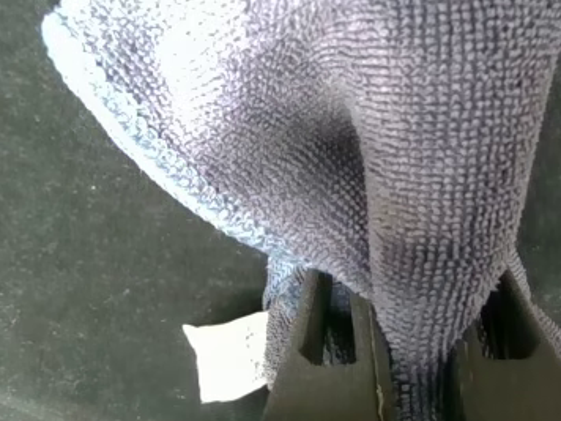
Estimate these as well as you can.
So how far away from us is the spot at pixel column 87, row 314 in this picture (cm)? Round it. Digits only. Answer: 16
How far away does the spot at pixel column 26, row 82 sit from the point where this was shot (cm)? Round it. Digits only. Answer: 12
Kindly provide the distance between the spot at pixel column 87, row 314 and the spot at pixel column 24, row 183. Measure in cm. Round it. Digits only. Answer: 4
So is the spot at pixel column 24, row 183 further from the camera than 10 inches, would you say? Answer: Nope
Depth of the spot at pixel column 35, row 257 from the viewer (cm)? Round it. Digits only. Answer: 15
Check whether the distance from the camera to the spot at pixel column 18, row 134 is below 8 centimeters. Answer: Nope
